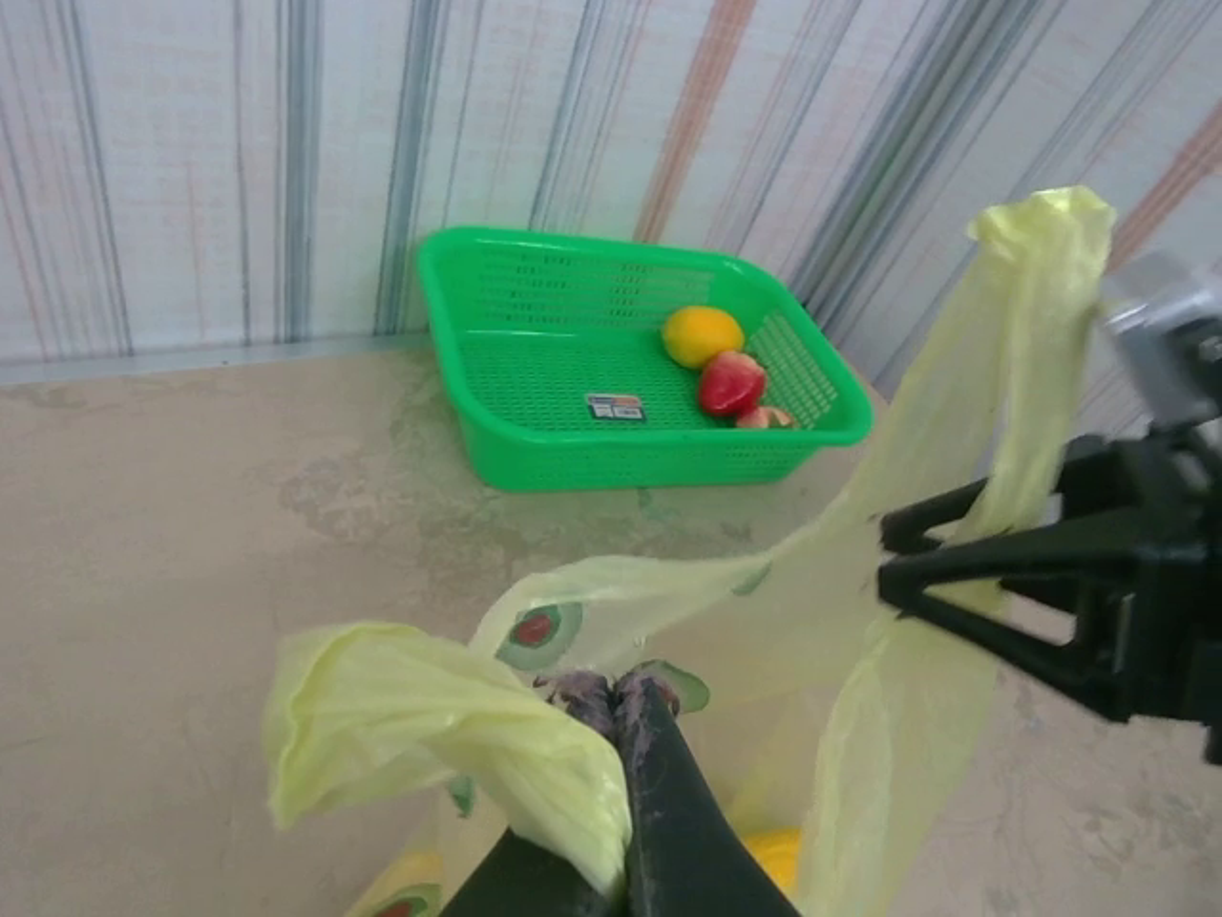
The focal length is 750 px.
- is the red fruit at (732, 381) thinner than 5 inches across
Write 1 for yes and 0 for no.
= 1
- will need to grip the yellow lemon at (697, 333), how wide is it
I need it in inches. Digits only.
= 3.0
- Determine whether the plastic bag at (892, 702) or the red fruit at (732, 381) is closer to the camera.
= plastic bag
- At what distance from the camera does the green basket appear? I need it in inches. Digits only.
= 28.7
